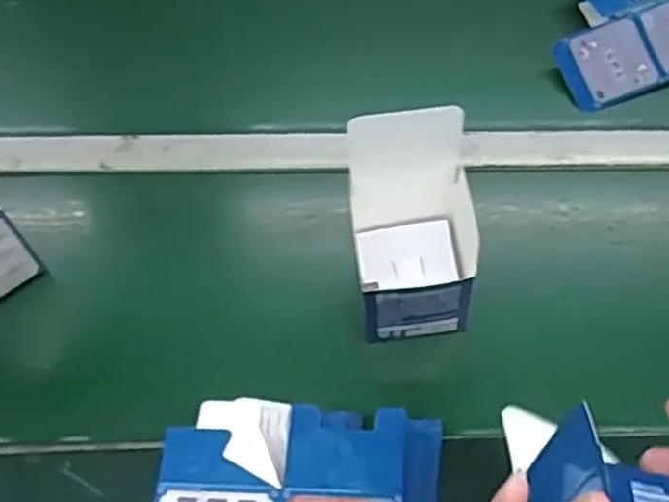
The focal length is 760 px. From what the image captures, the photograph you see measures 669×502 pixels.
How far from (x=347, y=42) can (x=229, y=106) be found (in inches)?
6.07

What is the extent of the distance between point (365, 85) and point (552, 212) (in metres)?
0.303

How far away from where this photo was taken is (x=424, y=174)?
0.547m

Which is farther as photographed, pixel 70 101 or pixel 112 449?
pixel 70 101

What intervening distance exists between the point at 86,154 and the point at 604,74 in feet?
1.609

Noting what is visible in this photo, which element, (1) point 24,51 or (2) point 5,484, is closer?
(2) point 5,484

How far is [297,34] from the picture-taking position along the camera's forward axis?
854mm

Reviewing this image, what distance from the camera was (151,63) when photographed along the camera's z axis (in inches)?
33.88

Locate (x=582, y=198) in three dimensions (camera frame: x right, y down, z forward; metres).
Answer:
(0.221, -0.046, 0.653)

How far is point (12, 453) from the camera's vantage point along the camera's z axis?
58.0cm

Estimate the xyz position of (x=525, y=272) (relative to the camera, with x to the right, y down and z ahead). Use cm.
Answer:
(16.7, 1.9, 64.9)

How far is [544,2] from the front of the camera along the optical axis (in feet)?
2.504

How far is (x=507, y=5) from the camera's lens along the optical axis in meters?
0.777

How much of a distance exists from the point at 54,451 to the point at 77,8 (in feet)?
1.577

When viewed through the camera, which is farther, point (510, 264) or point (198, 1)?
point (198, 1)

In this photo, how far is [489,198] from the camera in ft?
2.207

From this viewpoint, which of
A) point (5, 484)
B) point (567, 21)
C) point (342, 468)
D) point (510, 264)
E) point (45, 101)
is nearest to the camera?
point (342, 468)

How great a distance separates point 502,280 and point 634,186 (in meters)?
0.147

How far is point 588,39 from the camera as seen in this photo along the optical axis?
2.315 feet

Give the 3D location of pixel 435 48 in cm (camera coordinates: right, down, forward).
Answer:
(11.2, -22.3, 81.8)

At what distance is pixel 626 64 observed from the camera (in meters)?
0.701

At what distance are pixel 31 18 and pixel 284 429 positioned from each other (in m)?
0.544

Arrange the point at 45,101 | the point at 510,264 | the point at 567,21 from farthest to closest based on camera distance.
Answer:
the point at 45,101 > the point at 567,21 > the point at 510,264
